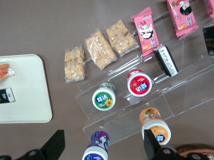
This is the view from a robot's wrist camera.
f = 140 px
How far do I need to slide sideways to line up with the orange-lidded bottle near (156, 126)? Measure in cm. right by 9.1 cm
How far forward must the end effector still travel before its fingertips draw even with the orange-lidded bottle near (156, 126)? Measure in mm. 103 mm
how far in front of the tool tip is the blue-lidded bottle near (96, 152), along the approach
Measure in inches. 4.6 in
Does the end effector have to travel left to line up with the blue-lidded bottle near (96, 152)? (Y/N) Y
